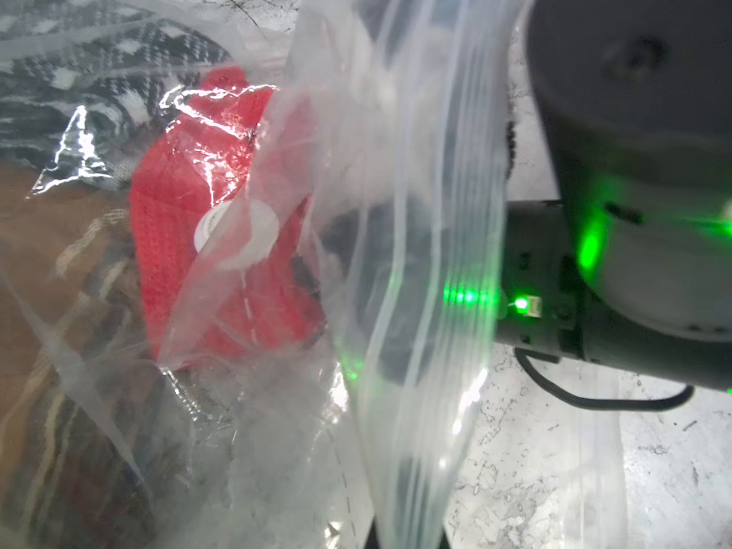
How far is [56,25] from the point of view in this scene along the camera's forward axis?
27.2cm

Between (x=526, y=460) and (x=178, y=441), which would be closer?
(x=526, y=460)

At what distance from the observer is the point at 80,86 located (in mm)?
252

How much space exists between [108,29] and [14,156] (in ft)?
0.352

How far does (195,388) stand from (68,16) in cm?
27.3

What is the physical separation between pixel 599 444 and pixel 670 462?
0.043 meters

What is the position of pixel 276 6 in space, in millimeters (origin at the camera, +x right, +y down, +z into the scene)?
(-87, -249, 354)

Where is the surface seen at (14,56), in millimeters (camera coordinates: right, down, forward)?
(-238, -140, 260)

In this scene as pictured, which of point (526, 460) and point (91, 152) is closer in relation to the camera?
point (526, 460)

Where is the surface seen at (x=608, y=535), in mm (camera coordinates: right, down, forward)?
(144, 145, 186)

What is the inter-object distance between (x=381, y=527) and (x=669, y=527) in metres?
0.231

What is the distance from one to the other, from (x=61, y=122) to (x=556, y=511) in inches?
15.29

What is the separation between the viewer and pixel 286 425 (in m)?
0.229

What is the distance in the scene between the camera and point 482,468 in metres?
0.206

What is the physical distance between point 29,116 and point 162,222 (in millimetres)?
109

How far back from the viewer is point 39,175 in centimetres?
23.2

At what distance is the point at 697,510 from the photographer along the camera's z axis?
184 millimetres

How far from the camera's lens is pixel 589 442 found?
20.4cm

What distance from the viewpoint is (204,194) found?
237mm

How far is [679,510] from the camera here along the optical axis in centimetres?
18.6

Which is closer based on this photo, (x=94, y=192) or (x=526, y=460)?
(x=526, y=460)
